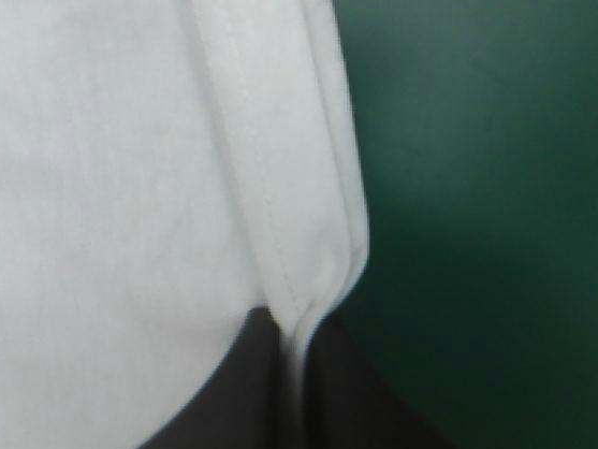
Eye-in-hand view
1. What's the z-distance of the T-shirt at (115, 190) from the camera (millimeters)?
124 mm
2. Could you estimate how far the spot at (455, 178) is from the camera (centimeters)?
10.3 cm
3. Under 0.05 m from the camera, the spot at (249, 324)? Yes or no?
No
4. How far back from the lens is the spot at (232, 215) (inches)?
4.8 in
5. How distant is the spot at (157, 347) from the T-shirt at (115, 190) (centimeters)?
3.9 cm
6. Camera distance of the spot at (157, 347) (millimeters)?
130 mm
